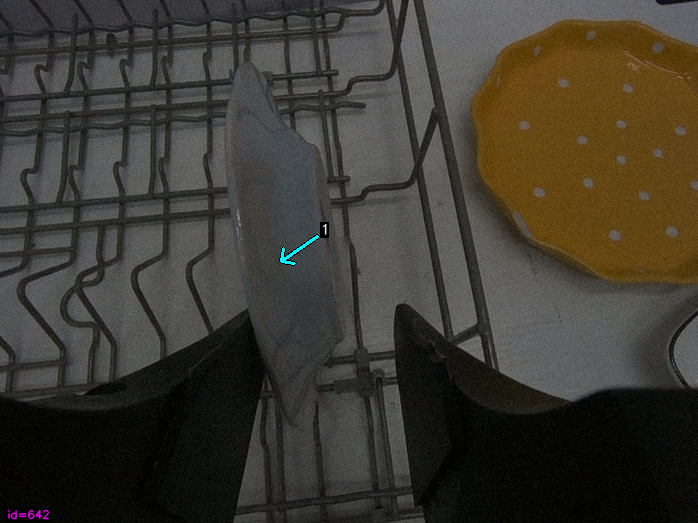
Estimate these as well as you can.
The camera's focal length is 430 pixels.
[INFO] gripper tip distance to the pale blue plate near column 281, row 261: 3.4 cm
